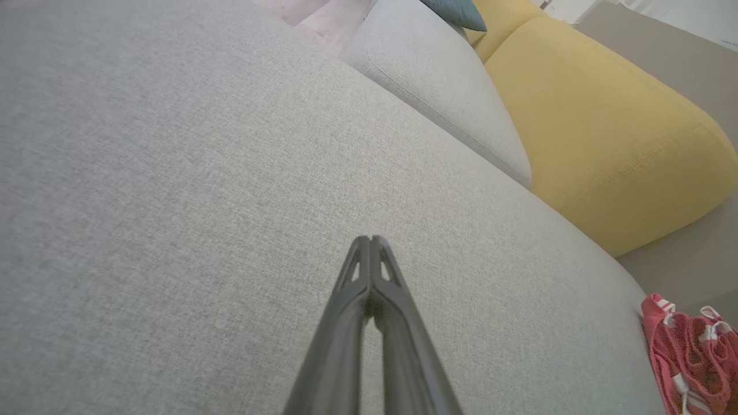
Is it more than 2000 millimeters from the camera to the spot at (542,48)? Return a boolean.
False
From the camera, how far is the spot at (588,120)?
721 millimeters.
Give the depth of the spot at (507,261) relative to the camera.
297 millimeters.
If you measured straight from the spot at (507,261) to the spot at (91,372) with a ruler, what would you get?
322 millimeters.
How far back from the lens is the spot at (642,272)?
729 millimeters.
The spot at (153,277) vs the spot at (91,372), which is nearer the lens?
The spot at (91,372).
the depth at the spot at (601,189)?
643 millimeters.
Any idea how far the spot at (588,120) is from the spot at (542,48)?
543 millimeters.
